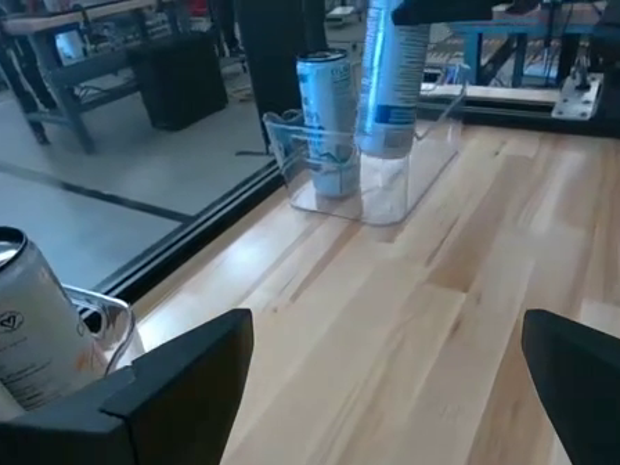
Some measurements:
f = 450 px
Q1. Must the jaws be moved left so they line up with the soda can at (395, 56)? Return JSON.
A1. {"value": false}

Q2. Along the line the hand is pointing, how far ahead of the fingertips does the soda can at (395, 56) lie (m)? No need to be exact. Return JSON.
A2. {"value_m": 0.32}

